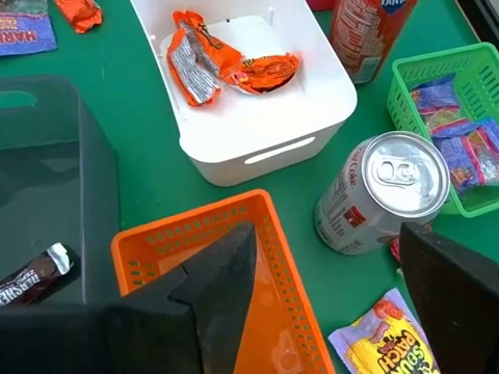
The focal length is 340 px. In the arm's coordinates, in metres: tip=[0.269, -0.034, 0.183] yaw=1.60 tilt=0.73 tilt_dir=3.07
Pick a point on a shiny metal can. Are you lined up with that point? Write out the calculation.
Shiny metal can: at (387, 191)
Spot straight below the gripper: (291, 284)
Error right in the image ~ 0.048 m
Error up in the image ~ 0.045 m
Image right, in the arm's axes = (cos(yaw), sin(yaw)) = (cos(1.60), sin(1.60)) = (-0.029, 1.000)
Image up, in the arm's axes = (-sin(yaw), cos(yaw)) = (-1.000, -0.029)
Move = error right * image right + error up * image up = 0.048 * (-0.029, 1.000) + 0.045 * (-1.000, -0.029) = (-0.046, 0.047) m
Goal = tip + move = (0.269, -0.034) + (-0.046, 0.047) = (0.223, 0.013) m
Length of the move = sqrt((-0.046)**2 + 0.047**2) = 0.066 m
Lined up (within 0.02 m)? 0.066 >= 0.02, so no
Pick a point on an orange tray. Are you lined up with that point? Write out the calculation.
Orange tray: at (283, 346)
Spot straight below the gripper: (291, 284)
Error right in the image ~ -0.002 m
Error up in the image ~ -0.044 m
Image right, in the arm's axes = (cos(yaw), sin(yaw)) = (cos(1.60), sin(1.60)) = (-0.029, 1.000)
Image up, in the arm's axes = (-sin(yaw), cos(yaw)) = (-1.000, -0.029)
Move = error right * image right + error up * image up = -0.002 * (-0.029, 1.000) + (-0.044) * (-1.000, -0.029) = (0.044, -0.001) m
Goal = tip + move = (0.269, -0.034) + (0.044, -0.001) = (0.313, -0.035) m
Length of the move = sqrt(0.044**2 + (-0.001)**2) = 0.044 m
Lined up (within 0.02 m)? 0.044 >= 0.02, so no
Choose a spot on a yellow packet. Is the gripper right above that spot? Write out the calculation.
Yellow packet: at (381, 346)
Spot straight below the gripper: (291, 284)
Error right in the image ~ 0.072 m
Error up in the image ~ -0.043 m
Image right, in the arm's axes = (cos(yaw), sin(yaw)) = (cos(1.60), sin(1.60)) = (-0.029, 1.000)
Image up, in the arm's axes = (-sin(yaw), cos(yaw)) = (-1.000, -0.029)
Move = error right * image right + error up * image up = 0.072 * (-0.029, 1.000) + (-0.043) * (-1.000, -0.029) = (0.041, 0.073) m
Goal = tip + move = (0.269, -0.034) + (0.041, 0.073) = (0.310, 0.039) m
Length of the move = sqrt(0.041**2 + 0.073**2) = 0.084 m
Lined up (within 0.02 m)? 0.084 >= 0.02, so no
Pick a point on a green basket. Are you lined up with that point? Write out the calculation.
Green basket: at (491, 98)
Spot straight below the gripper: (291, 284)
Error right in the image ~ 0.201 m
Error up in the image ~ 0.182 m
Image right, in the arm's axes = (cos(yaw), sin(yaw)) = (cos(1.60), sin(1.60)) = (-0.029, 1.000)
Image up, in the arm's axes = (-sin(yaw), cos(yaw)) = (-1.000, -0.029)
Move = error right * image right + error up * image up = 0.201 * (-0.029, 1.000) + 0.182 * (-1.000, -0.029) = (-0.188, 0.196) m
Goal = tip + move = (0.269, -0.034) + (-0.188, 0.196) = (0.081, 0.162) m
Length of the move = sqrt((-0.188)**2 + 0.196**2) = 0.272 m
Lined up (within 0.02 m)? 0.272 >= 0.02, so no
